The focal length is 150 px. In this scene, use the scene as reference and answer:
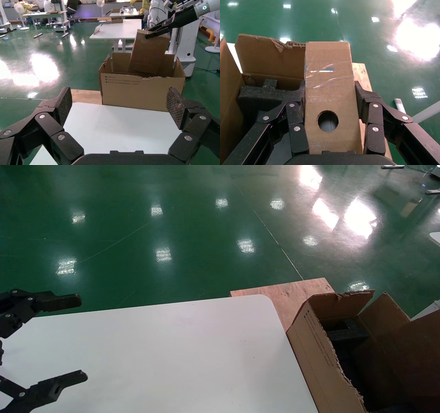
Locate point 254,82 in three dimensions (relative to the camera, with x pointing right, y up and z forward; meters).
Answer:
(-0.263, 0.002, 0.504)

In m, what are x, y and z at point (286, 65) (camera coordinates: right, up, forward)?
(-0.139, 0.053, 0.470)

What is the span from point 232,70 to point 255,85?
0.398 ft

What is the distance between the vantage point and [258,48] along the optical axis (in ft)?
1.326

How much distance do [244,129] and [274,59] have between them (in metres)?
0.290

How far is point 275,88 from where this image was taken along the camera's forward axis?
491mm

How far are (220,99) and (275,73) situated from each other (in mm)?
179

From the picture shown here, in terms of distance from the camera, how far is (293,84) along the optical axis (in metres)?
0.544

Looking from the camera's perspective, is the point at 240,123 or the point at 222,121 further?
the point at 240,123

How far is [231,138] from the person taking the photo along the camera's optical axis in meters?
0.428

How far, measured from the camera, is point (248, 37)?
37.5 cm

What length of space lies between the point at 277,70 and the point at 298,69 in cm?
7.1

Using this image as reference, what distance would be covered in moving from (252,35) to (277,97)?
0.635 feet

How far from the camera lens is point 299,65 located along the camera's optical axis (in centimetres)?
47.4

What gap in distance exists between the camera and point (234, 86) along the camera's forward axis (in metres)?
0.428

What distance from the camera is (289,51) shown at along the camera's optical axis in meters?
0.427

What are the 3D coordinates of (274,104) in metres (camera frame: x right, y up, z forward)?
(-0.180, -0.070, 0.471)

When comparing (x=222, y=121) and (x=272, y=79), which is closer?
(x=222, y=121)

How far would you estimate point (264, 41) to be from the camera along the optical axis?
15.39 inches

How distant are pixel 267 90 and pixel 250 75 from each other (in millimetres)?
81
